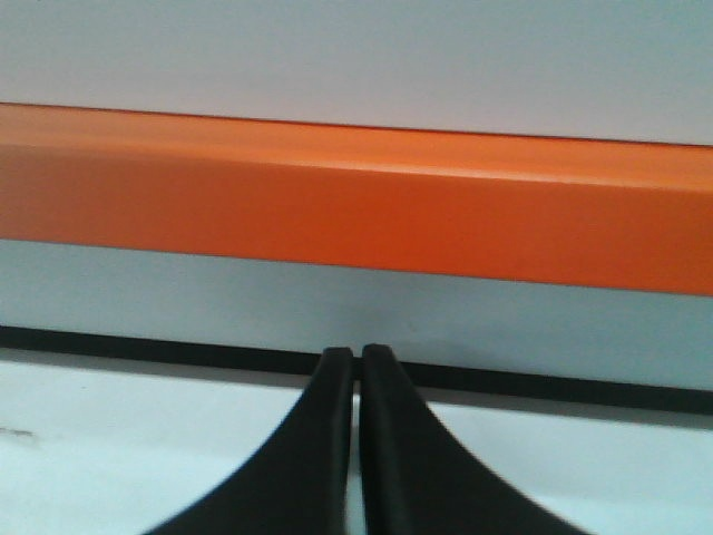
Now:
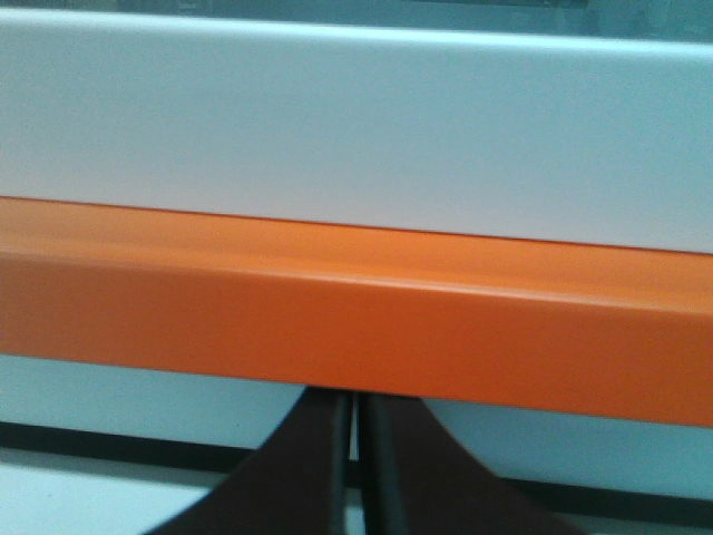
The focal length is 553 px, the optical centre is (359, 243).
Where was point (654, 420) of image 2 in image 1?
[641, 279]
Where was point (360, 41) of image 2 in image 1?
out of view
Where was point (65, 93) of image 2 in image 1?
out of view
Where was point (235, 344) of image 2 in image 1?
[261, 219]
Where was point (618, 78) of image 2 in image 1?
out of view
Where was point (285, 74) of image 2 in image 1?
out of view
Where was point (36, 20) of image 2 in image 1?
out of view
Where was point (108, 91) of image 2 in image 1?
out of view
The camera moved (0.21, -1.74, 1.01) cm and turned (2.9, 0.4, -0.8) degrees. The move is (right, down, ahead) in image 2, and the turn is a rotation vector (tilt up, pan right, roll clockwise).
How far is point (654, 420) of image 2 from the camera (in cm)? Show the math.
Match in image 1: (641, 279)
Lens distortion: small
Without the rotation = (641, 279) rotated by (-2.9, -0.4, 0.8) degrees = (637, 311)
Parallax in y = 311 - 420 = -109 px
Pixels from centre = 311 - 243 = 68 px
Depth = (focal length * move down - pixels from centre * move ahead) / parallax = (553 * (-1.74) - 68 * 1.01) / (-109) = (-962.22 - 68.68) / (-109) = -1030.9 / (-109) = 9.5 cm
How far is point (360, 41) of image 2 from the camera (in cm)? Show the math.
Match in image 1: out of view, so can't triangulate
Depth by eye ~ 9.5 cm
